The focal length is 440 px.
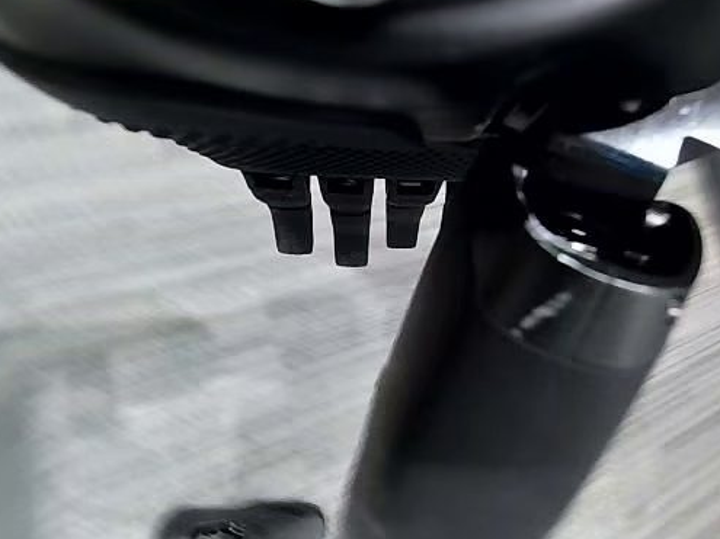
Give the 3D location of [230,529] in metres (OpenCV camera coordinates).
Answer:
(-0.151, 0.309, 0.554)

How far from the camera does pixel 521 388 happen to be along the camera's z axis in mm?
75

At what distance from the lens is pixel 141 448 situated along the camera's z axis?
55.5cm

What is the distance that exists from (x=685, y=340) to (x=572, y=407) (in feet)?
3.072

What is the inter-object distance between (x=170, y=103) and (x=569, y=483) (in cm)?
9.2

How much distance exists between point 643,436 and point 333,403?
0.543 meters

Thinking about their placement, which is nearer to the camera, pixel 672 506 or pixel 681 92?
pixel 681 92

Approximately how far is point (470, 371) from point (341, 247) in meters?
0.112

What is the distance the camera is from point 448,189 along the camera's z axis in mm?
87

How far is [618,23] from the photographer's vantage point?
0.156 ft

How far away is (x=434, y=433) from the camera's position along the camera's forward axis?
0.090 meters

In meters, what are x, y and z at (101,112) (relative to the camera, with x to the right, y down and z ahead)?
(-0.038, -0.023, 0.069)

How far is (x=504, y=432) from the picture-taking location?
80 mm

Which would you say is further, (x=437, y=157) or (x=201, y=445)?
(x=201, y=445)

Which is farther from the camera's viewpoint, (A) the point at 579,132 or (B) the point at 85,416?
(B) the point at 85,416

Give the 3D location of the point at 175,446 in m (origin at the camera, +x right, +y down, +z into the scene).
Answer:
(-0.218, 0.212, 0.562)

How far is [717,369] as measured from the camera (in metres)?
0.805

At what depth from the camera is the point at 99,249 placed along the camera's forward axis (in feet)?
1.876

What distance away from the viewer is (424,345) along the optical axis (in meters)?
0.090

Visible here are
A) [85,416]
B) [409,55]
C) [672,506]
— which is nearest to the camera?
[409,55]

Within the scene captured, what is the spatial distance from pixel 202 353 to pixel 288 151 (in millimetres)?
547

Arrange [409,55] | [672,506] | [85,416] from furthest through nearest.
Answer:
[672,506] > [85,416] > [409,55]

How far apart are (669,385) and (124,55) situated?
3.118 feet
